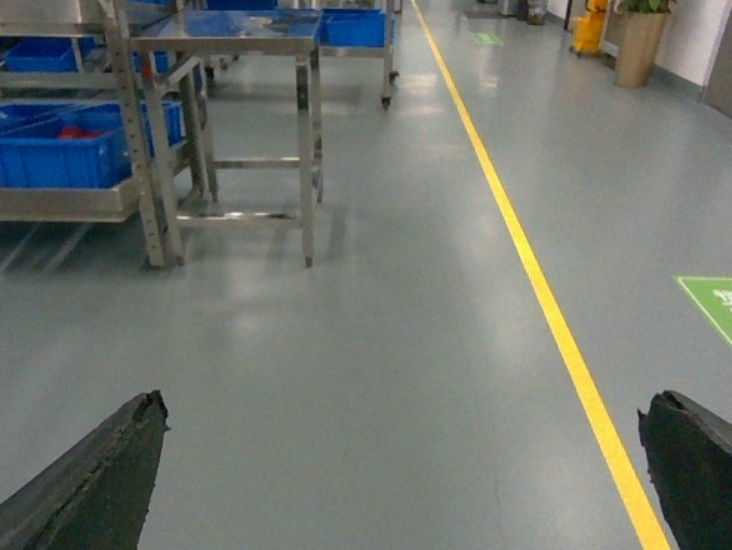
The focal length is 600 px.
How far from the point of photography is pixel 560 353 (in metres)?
1.75

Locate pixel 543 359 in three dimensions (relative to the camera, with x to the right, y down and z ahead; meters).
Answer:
(0.505, 0.242, 1.722)

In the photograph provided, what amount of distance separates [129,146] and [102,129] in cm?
40.8

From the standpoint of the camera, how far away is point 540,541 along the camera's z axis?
47.71 inches

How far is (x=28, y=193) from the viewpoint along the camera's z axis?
179.9 centimetres

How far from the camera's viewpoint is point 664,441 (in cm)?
9.6

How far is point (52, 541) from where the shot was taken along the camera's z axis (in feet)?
0.22

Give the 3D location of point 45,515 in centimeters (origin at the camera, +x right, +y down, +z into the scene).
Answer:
(-3.8, 2.8, 6.8)

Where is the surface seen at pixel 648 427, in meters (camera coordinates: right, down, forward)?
(0.048, 0.026, 0.102)

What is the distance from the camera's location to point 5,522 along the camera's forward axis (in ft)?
0.22

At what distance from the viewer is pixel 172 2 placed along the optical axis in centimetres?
221.8

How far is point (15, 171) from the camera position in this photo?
1796mm

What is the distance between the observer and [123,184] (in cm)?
185.6
